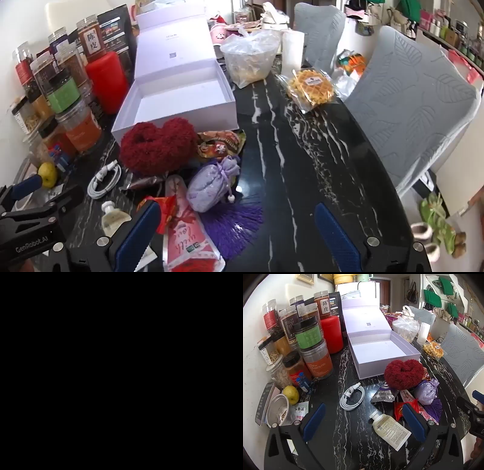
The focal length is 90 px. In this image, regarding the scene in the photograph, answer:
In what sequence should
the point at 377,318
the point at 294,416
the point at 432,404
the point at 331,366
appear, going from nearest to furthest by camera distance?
the point at 294,416 < the point at 432,404 < the point at 331,366 < the point at 377,318

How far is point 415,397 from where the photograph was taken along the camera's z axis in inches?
8.47

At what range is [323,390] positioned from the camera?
0.25 metres

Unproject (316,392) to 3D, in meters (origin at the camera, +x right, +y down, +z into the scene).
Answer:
(-0.140, 0.049, 0.248)

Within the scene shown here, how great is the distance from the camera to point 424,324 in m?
0.35

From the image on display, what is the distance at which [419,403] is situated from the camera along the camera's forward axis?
0.21m

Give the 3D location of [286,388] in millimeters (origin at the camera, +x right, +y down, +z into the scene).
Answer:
(-214, 35, 193)

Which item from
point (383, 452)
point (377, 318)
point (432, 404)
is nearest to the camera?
point (383, 452)

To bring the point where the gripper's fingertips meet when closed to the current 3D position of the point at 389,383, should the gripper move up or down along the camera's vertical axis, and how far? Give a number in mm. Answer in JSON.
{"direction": "up", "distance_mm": 20}

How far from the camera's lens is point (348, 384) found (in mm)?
265

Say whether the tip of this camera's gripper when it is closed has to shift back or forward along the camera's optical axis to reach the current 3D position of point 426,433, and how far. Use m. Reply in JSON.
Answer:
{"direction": "back", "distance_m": 0.078}

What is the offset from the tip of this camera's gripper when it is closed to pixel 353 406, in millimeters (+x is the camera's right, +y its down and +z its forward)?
(-23, 37, 81)

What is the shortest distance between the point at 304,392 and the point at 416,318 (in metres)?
1.04

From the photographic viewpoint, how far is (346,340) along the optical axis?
1.502 feet

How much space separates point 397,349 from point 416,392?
0.750 feet

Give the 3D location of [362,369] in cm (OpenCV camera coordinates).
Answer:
(0.0, -1.9, 25.2)

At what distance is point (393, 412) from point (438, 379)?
231 millimetres

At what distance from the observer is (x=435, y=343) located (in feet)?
1.10

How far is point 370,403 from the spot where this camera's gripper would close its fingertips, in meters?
0.10

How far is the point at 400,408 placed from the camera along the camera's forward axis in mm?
182

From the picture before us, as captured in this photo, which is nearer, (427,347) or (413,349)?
(413,349)

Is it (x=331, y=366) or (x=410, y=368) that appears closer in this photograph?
(x=410, y=368)

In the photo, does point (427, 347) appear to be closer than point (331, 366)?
No

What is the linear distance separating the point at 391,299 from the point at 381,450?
13.628 feet

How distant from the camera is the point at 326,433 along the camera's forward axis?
17.0cm

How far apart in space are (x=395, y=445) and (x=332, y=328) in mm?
400

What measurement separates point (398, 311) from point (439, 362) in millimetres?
3321
